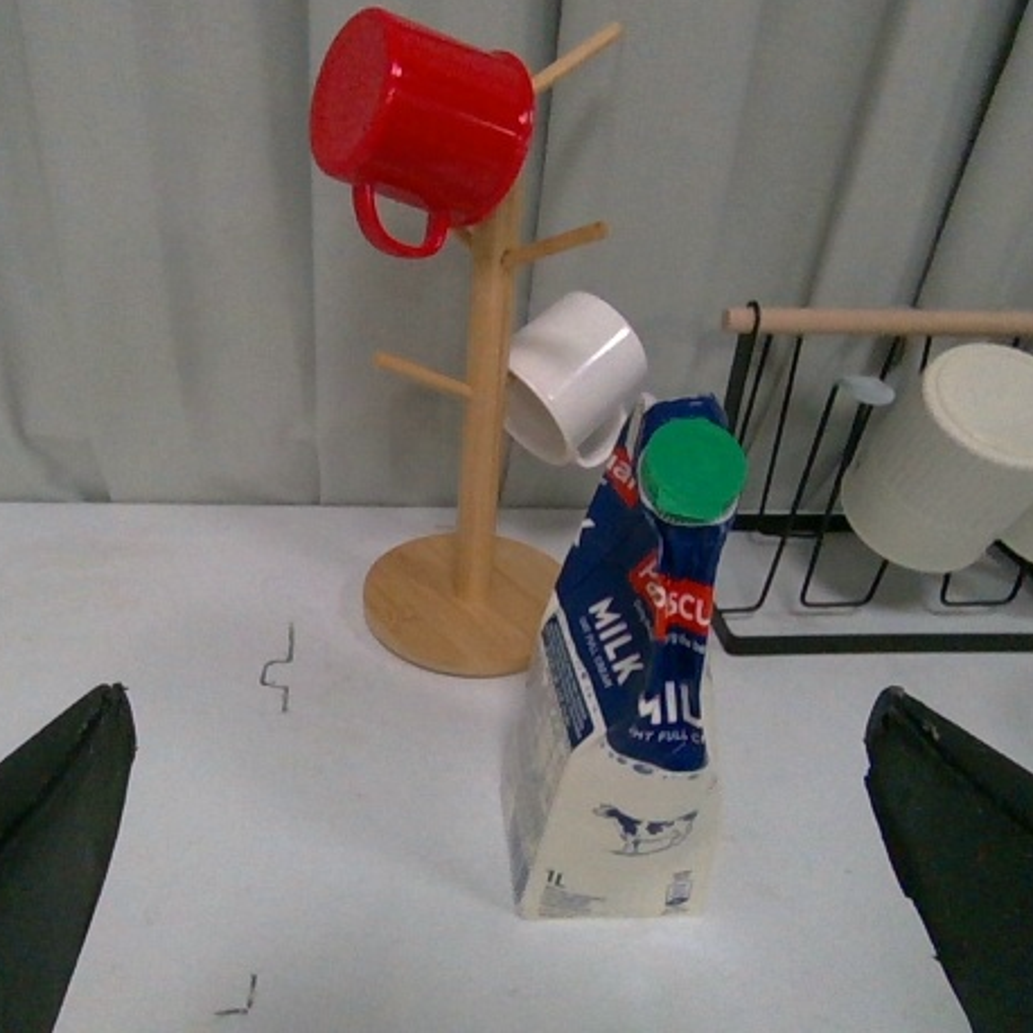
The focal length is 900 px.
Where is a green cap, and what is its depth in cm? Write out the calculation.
Pixel: (695, 463)
Opposite edges: (643, 470), (745, 470)
Span in pixels = 745 − 643 = 102 px
Physical span ≈ 2.9 cm
Depth = focal length × physical span ÷ span in pixels = 900 × 2.9 ÷ 102 = 25.6 cm
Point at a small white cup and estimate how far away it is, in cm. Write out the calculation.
Pixel: (578, 362)
Opposite edges: (531, 451), (610, 304)
Span in pixels = √((610 − 531)² + (451 − 304)²) = 167 px
Physical span ≈ 8.9 cm
Depth = focal length × physical span ÷ span in pixels = 900 × 8.9 ÷ 167 = 48.0 cm
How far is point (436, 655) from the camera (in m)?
0.481
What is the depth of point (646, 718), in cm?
27.8
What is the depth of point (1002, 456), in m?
0.400
